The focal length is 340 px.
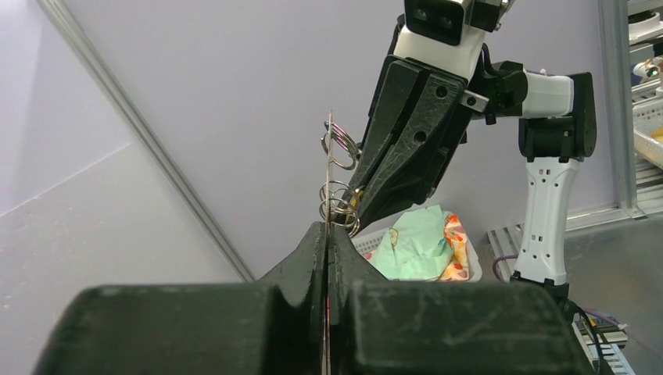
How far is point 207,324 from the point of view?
0.103 feet

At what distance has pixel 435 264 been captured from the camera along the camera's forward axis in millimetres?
733

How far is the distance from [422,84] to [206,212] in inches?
34.45

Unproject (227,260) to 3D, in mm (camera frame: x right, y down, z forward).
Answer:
(-318, 218, 1038)

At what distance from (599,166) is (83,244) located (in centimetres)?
111.0

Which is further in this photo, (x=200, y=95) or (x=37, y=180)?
(x=200, y=95)

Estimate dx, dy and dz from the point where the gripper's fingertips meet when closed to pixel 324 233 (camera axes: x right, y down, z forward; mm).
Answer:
(0, -2, -24)

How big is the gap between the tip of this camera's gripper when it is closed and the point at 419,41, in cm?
16.4

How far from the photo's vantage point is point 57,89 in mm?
717

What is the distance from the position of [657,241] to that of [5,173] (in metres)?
1.24

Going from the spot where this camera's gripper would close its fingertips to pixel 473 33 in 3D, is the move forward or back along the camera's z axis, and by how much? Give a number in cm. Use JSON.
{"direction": "forward", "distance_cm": 7.2}

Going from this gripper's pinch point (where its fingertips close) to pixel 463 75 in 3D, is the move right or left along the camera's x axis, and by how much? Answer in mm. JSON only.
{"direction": "right", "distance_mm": 94}

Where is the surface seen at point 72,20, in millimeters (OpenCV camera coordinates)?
(-588, -384, 758)

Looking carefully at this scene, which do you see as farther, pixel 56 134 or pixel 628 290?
pixel 56 134

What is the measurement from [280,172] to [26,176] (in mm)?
509

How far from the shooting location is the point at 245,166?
89.2 centimetres

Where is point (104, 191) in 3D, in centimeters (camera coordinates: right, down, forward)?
(-50.8, 0.3, 74.9)

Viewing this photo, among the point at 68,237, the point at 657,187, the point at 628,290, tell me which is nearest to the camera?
the point at 628,290

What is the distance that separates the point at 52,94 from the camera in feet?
2.32

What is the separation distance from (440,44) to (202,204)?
2.882 ft

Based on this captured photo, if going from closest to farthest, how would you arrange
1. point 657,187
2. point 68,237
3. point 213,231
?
1. point 68,237
2. point 657,187
3. point 213,231

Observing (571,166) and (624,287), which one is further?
(624,287)

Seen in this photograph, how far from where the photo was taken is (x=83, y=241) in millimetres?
682

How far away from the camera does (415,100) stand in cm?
23.3

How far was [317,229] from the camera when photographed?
0.13 metres

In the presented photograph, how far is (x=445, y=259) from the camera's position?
0.73 m

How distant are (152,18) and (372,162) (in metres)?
0.76
